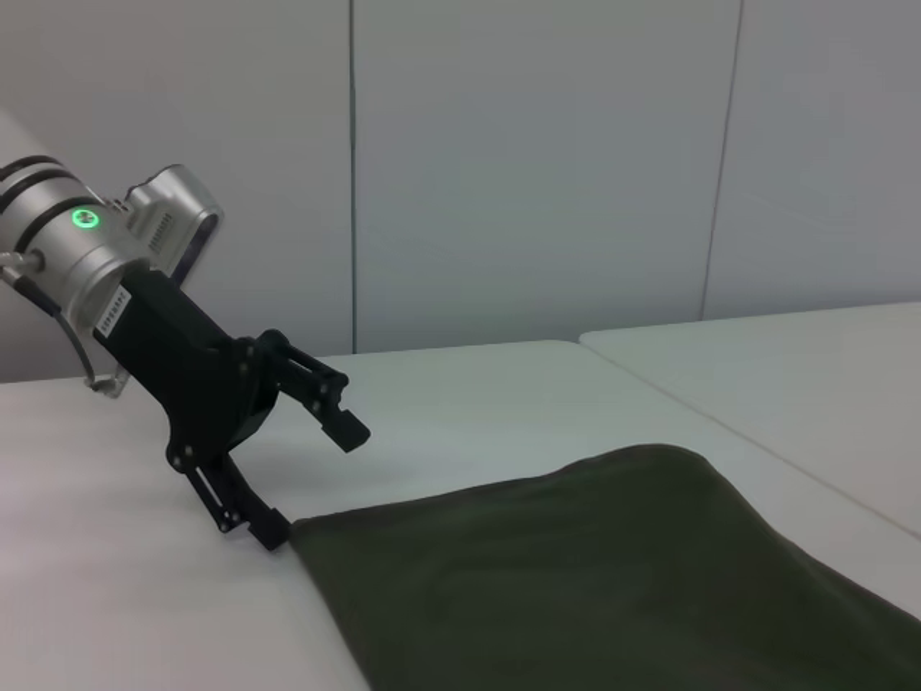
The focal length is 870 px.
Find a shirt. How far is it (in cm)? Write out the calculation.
Pixel: (603, 576)
Opposite edges: (305, 567), (829, 567)
Size in the image = 829 - 305 = 524 px
True size ~ 26.9 cm
Depth = focal length * true size / size in the image = 870 * 26.9 / 524 = 44.7 cm
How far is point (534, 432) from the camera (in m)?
0.621
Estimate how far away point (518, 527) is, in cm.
47.2
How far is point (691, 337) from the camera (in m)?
0.865
